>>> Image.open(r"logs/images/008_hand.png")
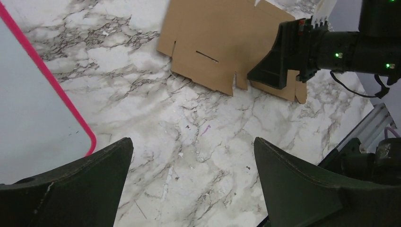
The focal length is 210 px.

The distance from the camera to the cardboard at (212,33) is 409 millimetres.
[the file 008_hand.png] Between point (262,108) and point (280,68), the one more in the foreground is point (280,68).
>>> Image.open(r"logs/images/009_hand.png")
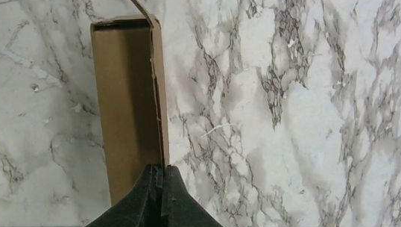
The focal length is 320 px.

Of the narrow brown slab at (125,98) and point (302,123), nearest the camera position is the narrow brown slab at (125,98).
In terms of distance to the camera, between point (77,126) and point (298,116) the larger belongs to point (298,116).
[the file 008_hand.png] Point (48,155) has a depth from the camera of 207 millimetres.
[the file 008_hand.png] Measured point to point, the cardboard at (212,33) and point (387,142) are 415 millimetres apart.
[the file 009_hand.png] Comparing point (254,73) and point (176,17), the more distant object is point (254,73).
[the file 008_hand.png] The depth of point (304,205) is 77 millimetres.
